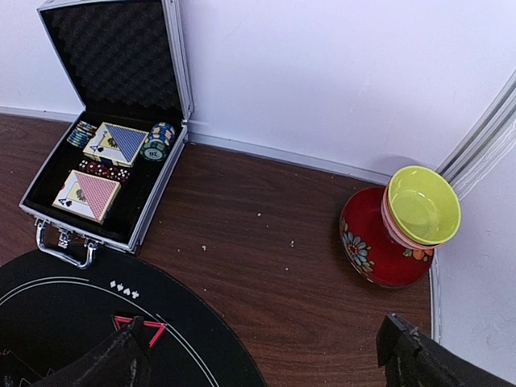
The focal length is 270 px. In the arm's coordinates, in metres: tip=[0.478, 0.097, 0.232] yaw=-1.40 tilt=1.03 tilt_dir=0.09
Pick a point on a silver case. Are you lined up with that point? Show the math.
Silver case: at (42, 219)
Going straight down, the gripper lands at: (242, 352)
Error right in the picture ≈ -0.280 m
Error up in the picture ≈ 0.129 m
Picture right, in the arm's axes = (cos(yaw), sin(yaw)) = (cos(-1.40), sin(-1.40)) = (0.170, -0.985)
Picture up, in the arm's axes = (-sin(yaw), cos(yaw)) = (0.985, 0.170)
Move = error right × picture right + error up × picture up = -0.280 × (0.170, -0.985) + 0.129 × (0.985, 0.170) = (0.079, 0.298) m
Goal = tip + move = (0.478, 0.097) + (0.079, 0.298) = (0.557, 0.395) m
Length of the move = √(0.079² + 0.298²) = 0.308 m
Lined up (within 0.02 m)? 0.308 ≥ 0.02, so no
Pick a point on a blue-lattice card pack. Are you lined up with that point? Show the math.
Blue-lattice card pack: at (115, 145)
Going straight down, the gripper lands at: (242, 352)
Error right in the picture ≈ -0.201 m
Error up in the picture ≈ 0.262 m
Picture right, in the arm's axes = (cos(yaw), sin(yaw)) = (cos(-1.40), sin(-1.40)) = (0.170, -0.985)
Picture up, in the arm's axes = (-sin(yaw), cos(yaw)) = (0.985, 0.170)
Move = error right × picture right + error up × picture up = -0.201 × (0.170, -0.985) + 0.262 × (0.985, 0.170) = (0.224, 0.243) m
Goal = tip + move = (0.478, 0.097) + (0.224, 0.243) = (0.702, 0.340) m
Length of the move = √(0.224² + 0.243²) = 0.330 m
Lined up (within 0.02 m)? 0.330 ≥ 0.02, so no
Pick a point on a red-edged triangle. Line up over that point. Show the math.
Red-edged triangle: at (160, 330)
Going straight down, the gripper lands at: (242, 352)
Error right in the picture ≈ -0.094 m
Error up in the picture ≈ 0.018 m
Picture right, in the arm's axes = (cos(yaw), sin(yaw)) = (cos(-1.40), sin(-1.40)) = (0.170, -0.985)
Picture up, in the arm's axes = (-sin(yaw), cos(yaw)) = (0.985, 0.170)
Move = error right × picture right + error up × picture up = -0.094 × (0.170, -0.985) + 0.018 × (0.985, 0.170) = (0.002, 0.096) m
Goal = tip + move = (0.478, 0.097) + (0.002, 0.096) = (0.480, 0.193) m
Length of the move = √(0.002² + 0.096²) = 0.096 m
Lined up to begin with (within 0.02 m)? 0.096 ≥ 0.02, so no
